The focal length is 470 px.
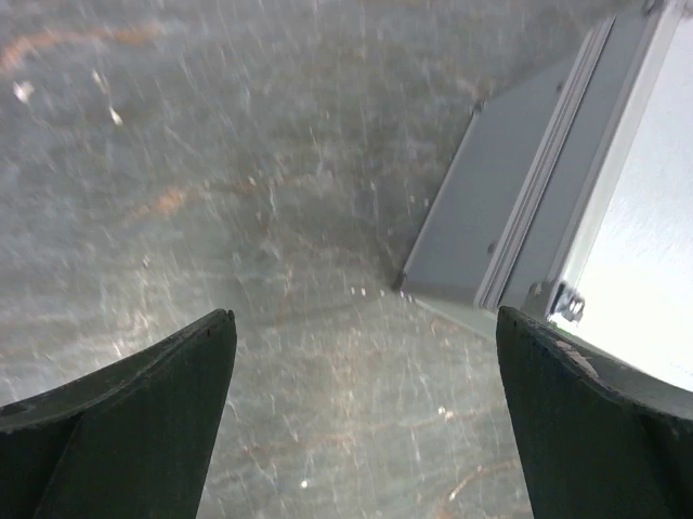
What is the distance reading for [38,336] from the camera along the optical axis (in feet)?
0.887

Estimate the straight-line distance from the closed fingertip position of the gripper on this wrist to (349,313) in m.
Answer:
0.167

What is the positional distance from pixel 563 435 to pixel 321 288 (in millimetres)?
225

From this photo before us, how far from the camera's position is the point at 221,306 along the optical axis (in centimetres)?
29.5

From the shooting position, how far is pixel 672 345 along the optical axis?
7.25 inches

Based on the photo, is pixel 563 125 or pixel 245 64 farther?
pixel 245 64

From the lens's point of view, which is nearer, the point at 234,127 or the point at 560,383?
the point at 560,383

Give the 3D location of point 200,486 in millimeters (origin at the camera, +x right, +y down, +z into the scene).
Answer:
(-37, 58, 120)

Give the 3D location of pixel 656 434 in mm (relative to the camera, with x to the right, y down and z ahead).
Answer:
(44, 25, 63)

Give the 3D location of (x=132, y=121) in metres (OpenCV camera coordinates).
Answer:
(-0.126, -0.082, 0.283)

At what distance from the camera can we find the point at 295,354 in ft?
1.006

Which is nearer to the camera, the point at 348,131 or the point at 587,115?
the point at 587,115

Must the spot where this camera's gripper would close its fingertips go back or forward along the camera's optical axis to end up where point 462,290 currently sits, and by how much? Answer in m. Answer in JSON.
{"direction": "forward", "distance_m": 0.086}

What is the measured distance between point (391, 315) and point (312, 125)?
138 millimetres

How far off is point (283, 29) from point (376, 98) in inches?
2.93

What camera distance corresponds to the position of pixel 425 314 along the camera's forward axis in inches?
12.97

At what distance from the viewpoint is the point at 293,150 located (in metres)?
0.306

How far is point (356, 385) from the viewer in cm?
31.7

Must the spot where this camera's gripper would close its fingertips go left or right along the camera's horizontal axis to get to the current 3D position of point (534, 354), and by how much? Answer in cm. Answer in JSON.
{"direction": "right", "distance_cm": 4.0}

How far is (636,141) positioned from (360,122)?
180 mm

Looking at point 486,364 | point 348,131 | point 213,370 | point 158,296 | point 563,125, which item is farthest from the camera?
point 486,364

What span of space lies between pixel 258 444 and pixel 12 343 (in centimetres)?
15.2

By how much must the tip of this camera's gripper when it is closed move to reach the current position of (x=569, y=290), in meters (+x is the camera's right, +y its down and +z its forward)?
(0.078, -0.007, 0.023)

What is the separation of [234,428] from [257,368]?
40mm

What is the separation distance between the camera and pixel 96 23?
0.911ft

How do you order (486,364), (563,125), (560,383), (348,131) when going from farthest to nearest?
1. (486,364)
2. (348,131)
3. (563,125)
4. (560,383)

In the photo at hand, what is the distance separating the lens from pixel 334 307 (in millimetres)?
313
